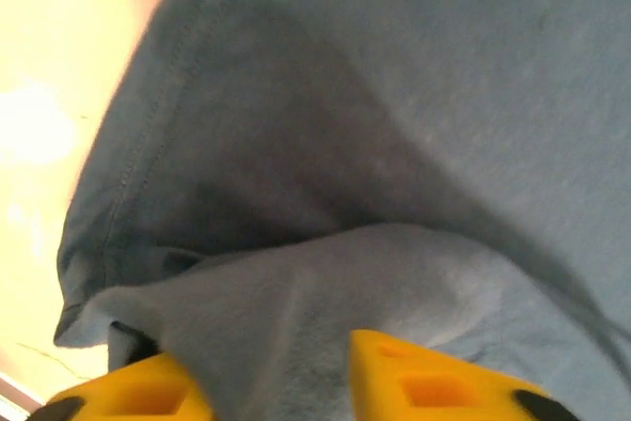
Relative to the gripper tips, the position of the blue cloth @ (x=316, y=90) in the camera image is higher.
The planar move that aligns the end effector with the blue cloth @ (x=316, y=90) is 7 mm right and 42 mm up.
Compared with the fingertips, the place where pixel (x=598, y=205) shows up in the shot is higher.
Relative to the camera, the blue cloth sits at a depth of 146 mm.
